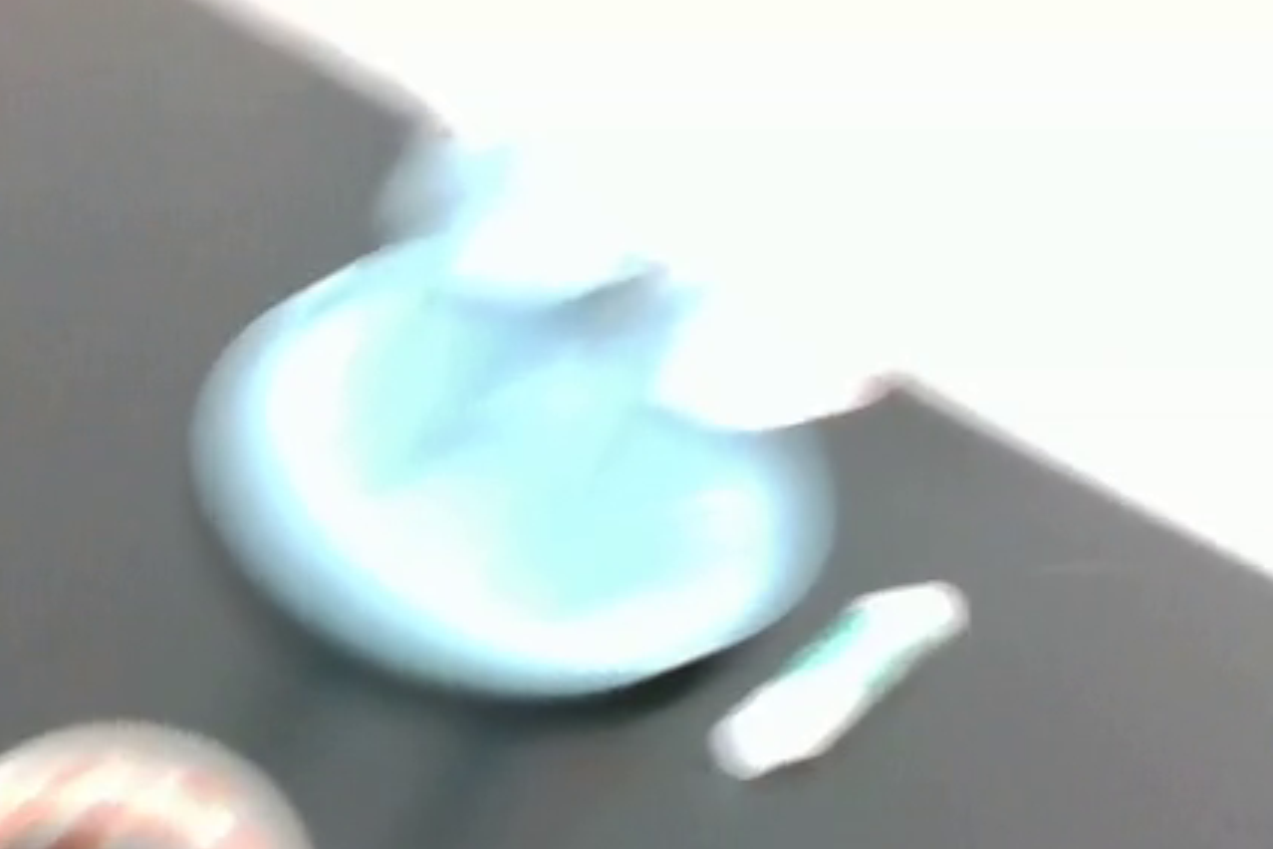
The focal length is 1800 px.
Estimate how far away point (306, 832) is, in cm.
45.2
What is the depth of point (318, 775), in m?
0.46
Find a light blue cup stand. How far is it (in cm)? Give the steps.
Position in the image: (443, 464)
Endpoints: (315, 288), (710, 653)
Size in the image = sqrt((710 - 315)^2 + (653 - 288)^2) = 538 px
True size: about 16.9 cm
Depth = focal length * true size / size in the image = 1800 * 16.9 / 538 = 56.5 cm
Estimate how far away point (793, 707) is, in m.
0.51
